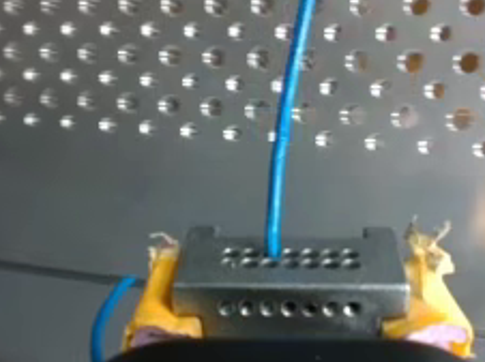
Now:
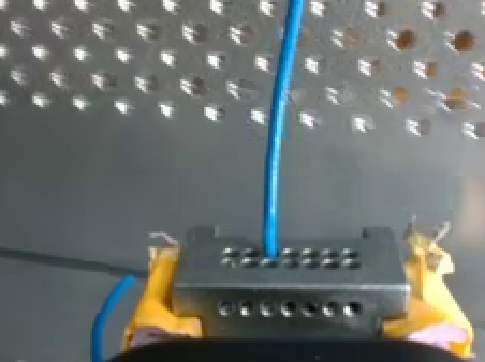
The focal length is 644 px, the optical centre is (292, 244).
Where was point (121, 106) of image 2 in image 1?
[143, 127]
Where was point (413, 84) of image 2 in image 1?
[421, 105]
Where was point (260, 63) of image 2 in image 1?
[276, 86]
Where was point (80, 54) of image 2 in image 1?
[106, 78]
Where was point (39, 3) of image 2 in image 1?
[67, 29]
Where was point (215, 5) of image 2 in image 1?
[233, 31]
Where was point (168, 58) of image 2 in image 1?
[189, 82]
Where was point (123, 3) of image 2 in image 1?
[146, 29]
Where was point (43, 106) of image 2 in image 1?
[69, 127]
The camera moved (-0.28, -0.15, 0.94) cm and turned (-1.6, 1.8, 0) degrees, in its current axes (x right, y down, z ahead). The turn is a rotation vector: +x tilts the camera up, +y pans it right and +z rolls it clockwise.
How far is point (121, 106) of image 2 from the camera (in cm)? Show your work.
In image 1: (143, 127)
Lens distortion: small
With the camera's turn undone = (143, 127) rotated by (1.6, -1.8, 0) degrees = (121, 107)
Parallax in y = 107 - 106 = 1 px, too small to triangulate
Depth ≈ 28.3 cm
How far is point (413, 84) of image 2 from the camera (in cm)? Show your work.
In image 1: (421, 105)
Lens distortion: small
With the camera's turn undone = (421, 105) rotated by (1.6, -1.8, 0) degrees = (401, 87)
Parallax in x = 401 - 413 = -12 px
Pixels from centre = 401 - 292 = 109 px
Depth = (focal length * move right - pixels from centre * move ahead) / parallax = (644 * (-0.28) - 109 * 0.94) / (-12) = (-180.32 - 102.46) / (-12) = -282.78 / (-12) = 23.6 cm
